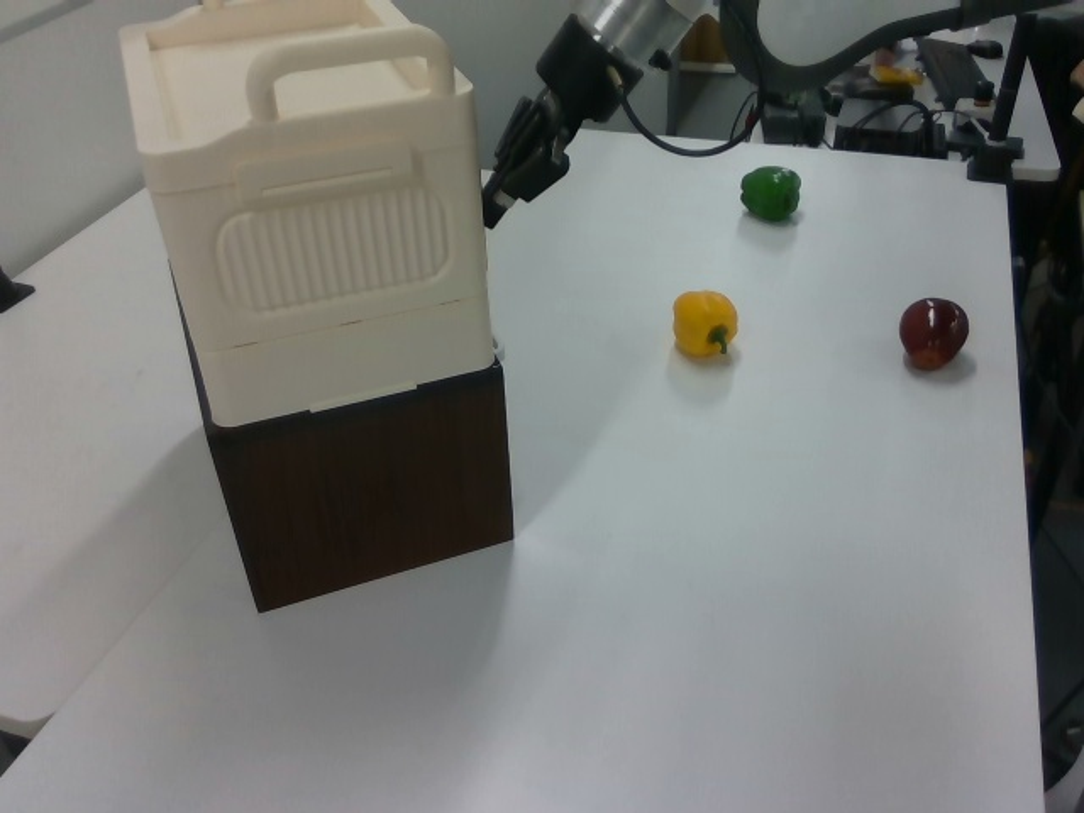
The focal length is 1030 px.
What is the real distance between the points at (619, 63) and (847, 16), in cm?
21.3
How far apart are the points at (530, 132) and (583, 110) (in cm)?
5.0
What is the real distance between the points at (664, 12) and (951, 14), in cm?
20.2
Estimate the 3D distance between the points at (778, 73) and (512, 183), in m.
0.234
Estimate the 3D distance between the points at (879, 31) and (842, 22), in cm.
3.0
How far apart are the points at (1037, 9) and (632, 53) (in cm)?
28.4
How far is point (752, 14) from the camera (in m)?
0.694
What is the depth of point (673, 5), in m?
0.776
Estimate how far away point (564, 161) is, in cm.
81.7
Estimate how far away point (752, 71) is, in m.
0.726
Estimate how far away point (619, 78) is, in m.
0.809
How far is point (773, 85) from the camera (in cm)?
72.6
